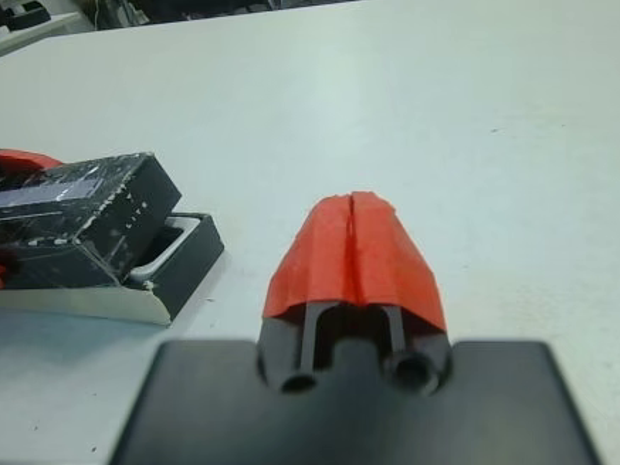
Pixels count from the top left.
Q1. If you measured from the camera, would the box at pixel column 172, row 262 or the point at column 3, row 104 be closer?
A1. The box at pixel column 172, row 262.

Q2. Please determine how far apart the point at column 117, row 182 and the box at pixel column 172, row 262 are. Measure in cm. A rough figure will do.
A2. 4 centimetres.

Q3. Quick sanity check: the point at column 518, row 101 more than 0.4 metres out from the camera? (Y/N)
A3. N.

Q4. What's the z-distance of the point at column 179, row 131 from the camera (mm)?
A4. 349 millimetres.

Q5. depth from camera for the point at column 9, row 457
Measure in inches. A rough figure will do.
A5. 6 inches.

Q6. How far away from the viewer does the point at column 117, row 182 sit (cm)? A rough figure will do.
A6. 18 centimetres.

